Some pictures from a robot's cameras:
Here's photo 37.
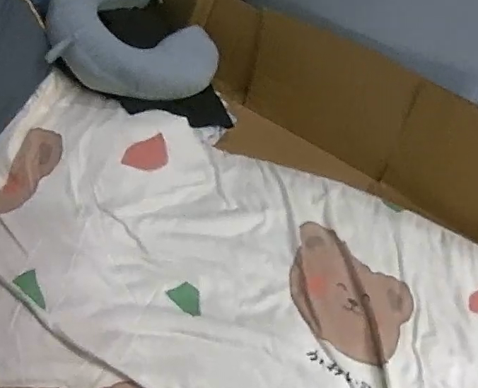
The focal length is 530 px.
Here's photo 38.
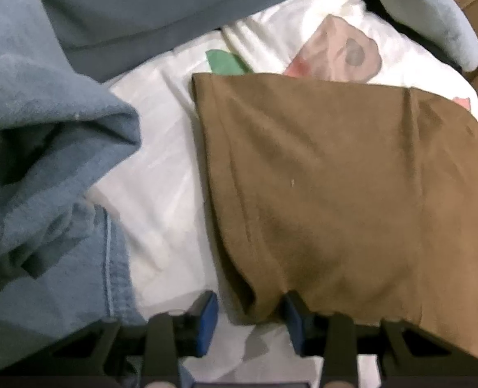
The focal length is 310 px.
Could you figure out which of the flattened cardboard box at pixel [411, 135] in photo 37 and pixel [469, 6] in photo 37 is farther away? The flattened cardboard box at pixel [411, 135] in photo 37
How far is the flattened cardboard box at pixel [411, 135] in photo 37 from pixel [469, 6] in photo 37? 240 millimetres
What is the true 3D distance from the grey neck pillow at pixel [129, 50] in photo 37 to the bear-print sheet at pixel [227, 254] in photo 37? 361 millimetres
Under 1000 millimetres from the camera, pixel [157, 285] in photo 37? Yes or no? Yes
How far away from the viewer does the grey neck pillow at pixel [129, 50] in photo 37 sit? 794 millimetres
